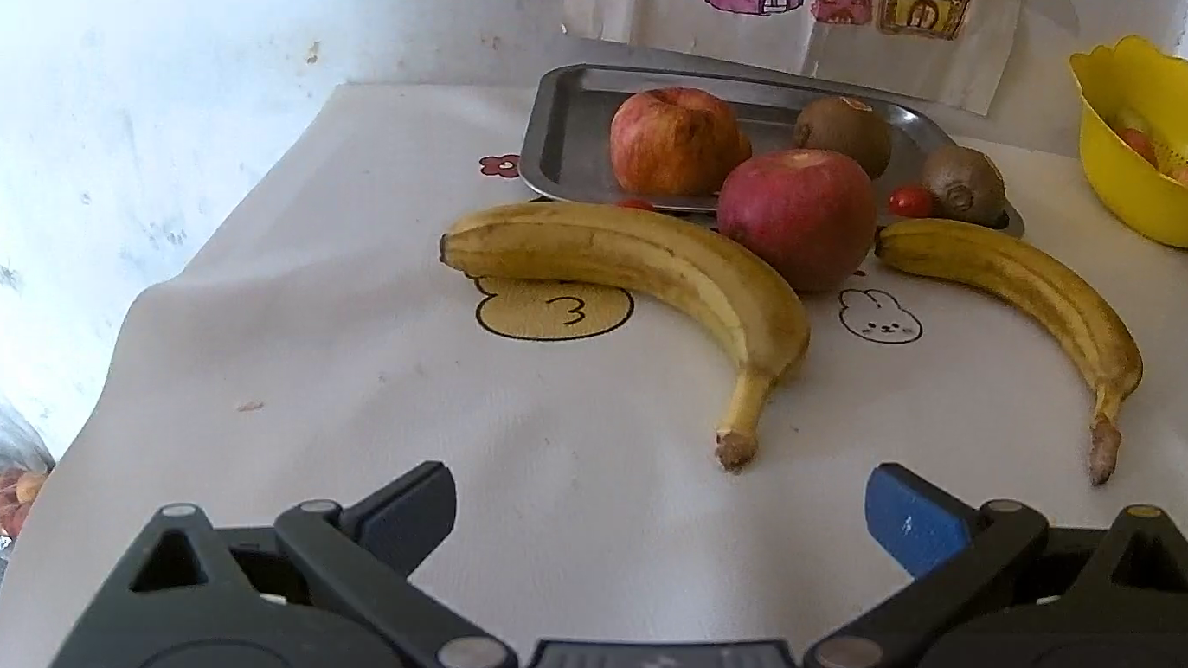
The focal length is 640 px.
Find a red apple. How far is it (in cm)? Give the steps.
Pixel: (801, 210)
Endpoints: (743, 163), (865, 255)
Span in pixels = √((865 - 743)² + (255 - 163)²) = 153 px
Actual span ≈ 6.5 cm
Distance = focal length × actual span / span in pixels = 640 × 6.5 / 153 = 27.2 cm
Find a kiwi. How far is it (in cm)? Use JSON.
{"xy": [839, 125], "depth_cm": 36.1}
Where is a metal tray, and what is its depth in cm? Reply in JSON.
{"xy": [566, 163], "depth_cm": 36.2}
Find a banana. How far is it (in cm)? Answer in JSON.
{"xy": [690, 269], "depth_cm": 24.2}
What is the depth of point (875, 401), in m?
0.234
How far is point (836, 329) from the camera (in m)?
0.268
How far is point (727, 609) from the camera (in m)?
0.160
